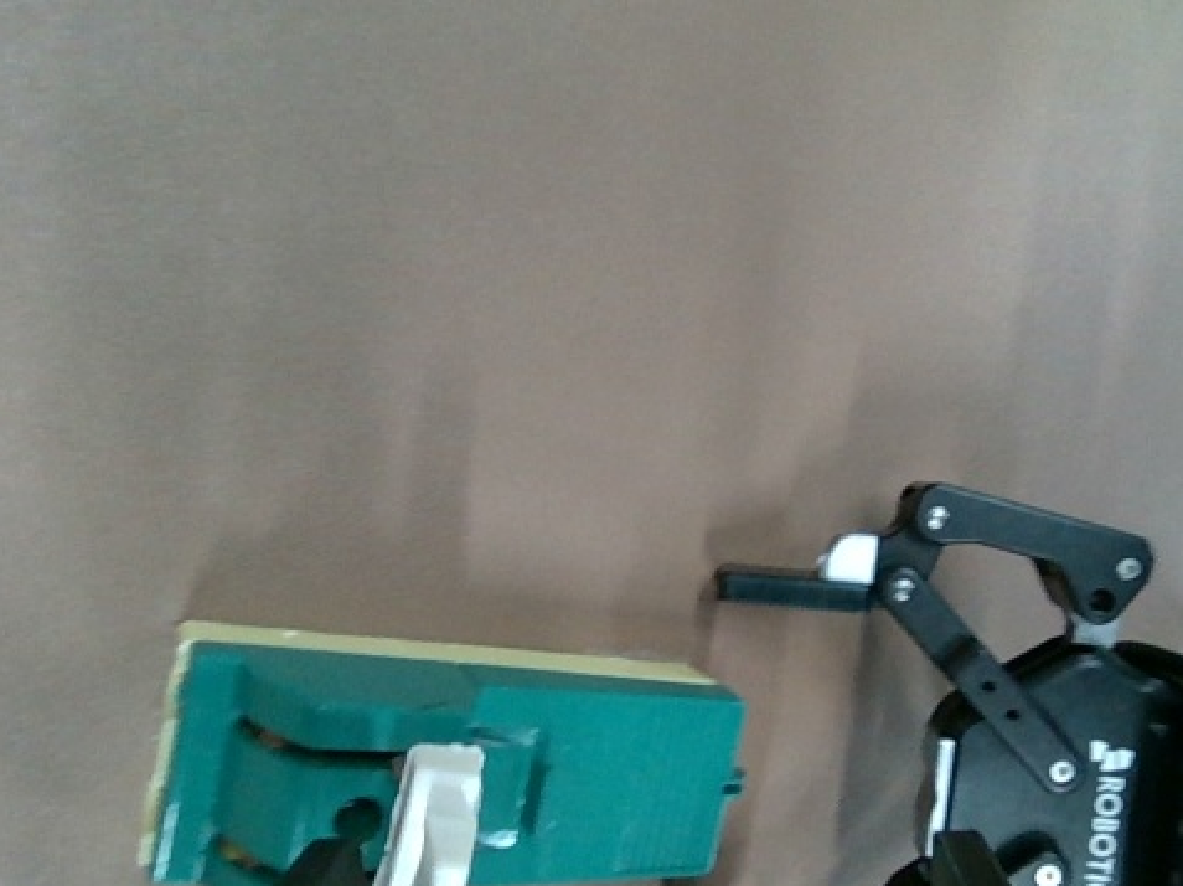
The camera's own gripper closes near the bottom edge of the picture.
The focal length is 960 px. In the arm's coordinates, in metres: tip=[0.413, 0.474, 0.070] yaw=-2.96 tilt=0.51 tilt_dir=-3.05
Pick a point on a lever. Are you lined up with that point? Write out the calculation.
Lever: pixel (425, 877)
Spot straight below the gripper: (560, 757)
Gap right in the picture ≈ -0.037 m
Gap up in the picture ≈ 0.005 m (as if seen from straight overhead; perspective puts the point's pixel below the landing spot)
Picture right, in the arm's axes = (cos(yaw), sin(yaw)) = (cos(-2.96), sin(-2.96)) = (-0.984, -0.181)
Picture up, in the arm's axes = (-sin(yaw), cos(yaw)) = (0.181, -0.984)
Move = gap right · picture right + gap up · picture up = -0.037 · (-0.984, -0.181) + 0.005 · (0.181, -0.984) = (0.037, 0.002) m
Goal = tip + move = (0.413, 0.474) + (0.037, 0.002) = (0.450, 0.476) m
Length of the move = √(0.037² + 0.002²) = 0.037 m
Lined up (within 0.02 m)? 0.037 ≥ 0.02, so no
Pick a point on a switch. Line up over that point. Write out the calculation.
Switch: pixel (589, 758)
Spot straight below the gripper: (560, 757)
Gap right in the picture ≈ 0.007 m
Gap up in the picture ≈ -0.002 m
Picture right, in the arm's axes = (cos(yaw), sin(yaw)) = (cos(-2.96), sin(-2.96)) = (-0.984, -0.181)
Picture up, in the arm's axes = (-sin(yaw), cos(yaw)) = (0.181, -0.984)
Move = gap right · picture right + gap up · picture up = 0.007 · (-0.984, -0.181) + (-0.002) · (0.181, -0.984) = (-0.007, 0.001) m
Goal = tip + move = (0.413, 0.474) + (-0.007, 0.001) = (0.406, 0.475) m
Length of the move = √((-0.007)² + 0.001²) = 0.007 m
Lined up before moving (within 0.02 m)? 0.007 < 0.02, so yes
